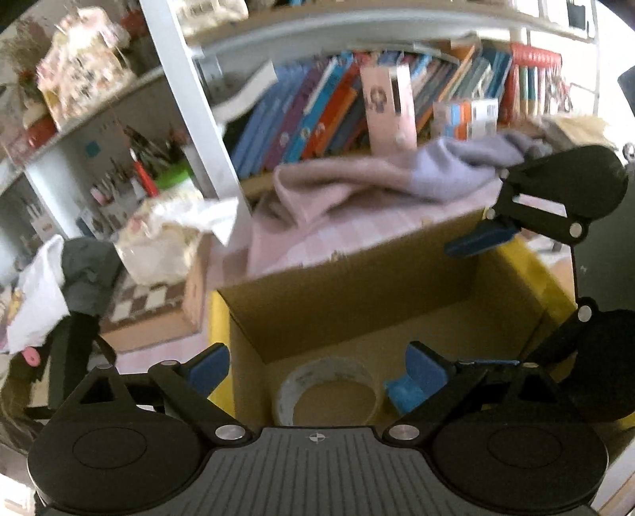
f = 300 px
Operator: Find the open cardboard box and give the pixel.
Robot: x=357, y=278
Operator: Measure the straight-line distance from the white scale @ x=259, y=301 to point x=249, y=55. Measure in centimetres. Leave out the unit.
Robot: Not in this picture
